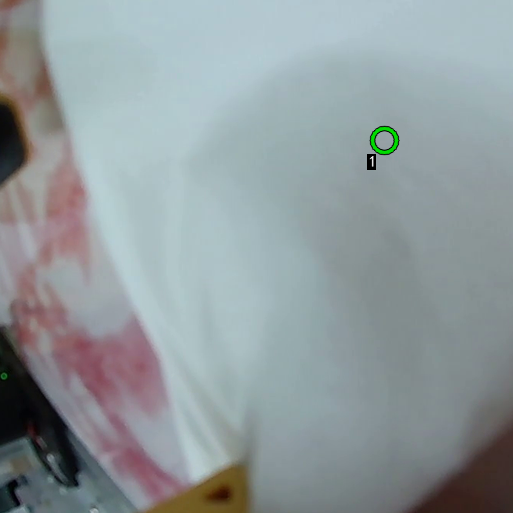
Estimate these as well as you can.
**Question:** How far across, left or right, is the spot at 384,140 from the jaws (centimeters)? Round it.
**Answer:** 1 cm to the right

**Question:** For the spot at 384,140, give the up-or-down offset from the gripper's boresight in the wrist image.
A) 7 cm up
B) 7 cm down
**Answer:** A)

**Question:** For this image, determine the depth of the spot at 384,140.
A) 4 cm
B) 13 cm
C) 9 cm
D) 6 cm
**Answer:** D)

